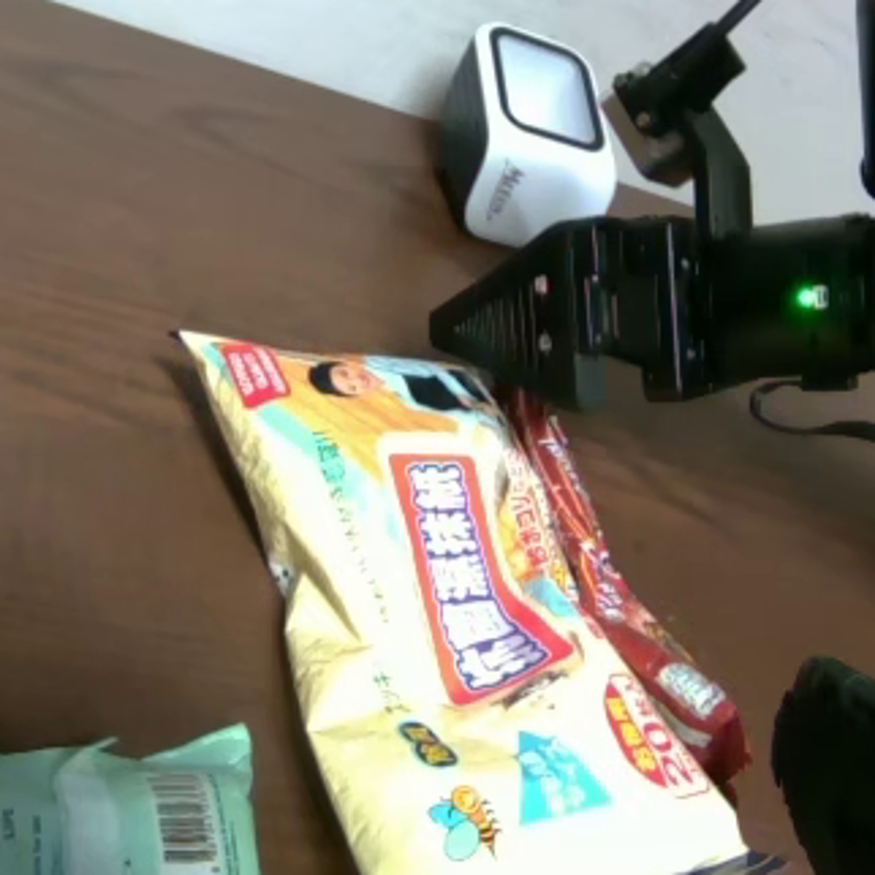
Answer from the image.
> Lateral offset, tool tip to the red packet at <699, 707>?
right: 4 in
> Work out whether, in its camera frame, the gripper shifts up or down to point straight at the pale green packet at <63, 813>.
down
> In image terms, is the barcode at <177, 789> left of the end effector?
yes
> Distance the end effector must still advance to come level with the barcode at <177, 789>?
roughly 3 in
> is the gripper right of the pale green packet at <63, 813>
yes
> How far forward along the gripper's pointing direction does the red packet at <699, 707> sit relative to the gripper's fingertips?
roughly 5 in
